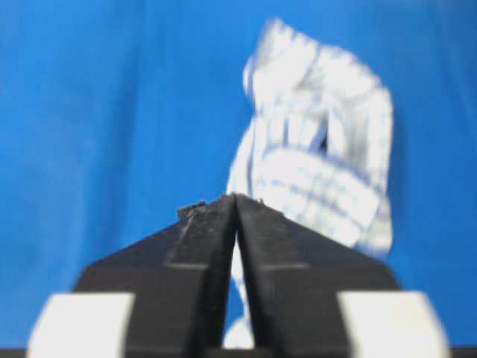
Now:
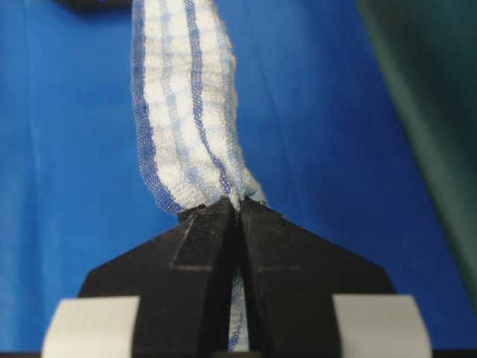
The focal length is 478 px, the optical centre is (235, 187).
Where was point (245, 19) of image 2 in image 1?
out of view
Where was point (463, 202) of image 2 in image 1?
out of view
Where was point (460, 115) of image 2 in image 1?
out of view
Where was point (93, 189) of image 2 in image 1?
[213, 60]
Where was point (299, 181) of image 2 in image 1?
[470, 87]
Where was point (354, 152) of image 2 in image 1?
out of view
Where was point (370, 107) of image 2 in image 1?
out of view
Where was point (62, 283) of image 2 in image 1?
[163, 157]
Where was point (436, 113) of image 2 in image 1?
out of view
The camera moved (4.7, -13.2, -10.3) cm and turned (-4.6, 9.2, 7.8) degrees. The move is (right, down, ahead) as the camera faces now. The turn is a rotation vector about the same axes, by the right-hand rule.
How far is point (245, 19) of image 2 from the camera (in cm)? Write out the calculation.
In image 1: out of view, so can't triangulate
Depth by eye ~ 60.5 cm
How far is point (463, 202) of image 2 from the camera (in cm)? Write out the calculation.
In image 1: out of view, so can't triangulate
Depth by eye ~ 47.8 cm
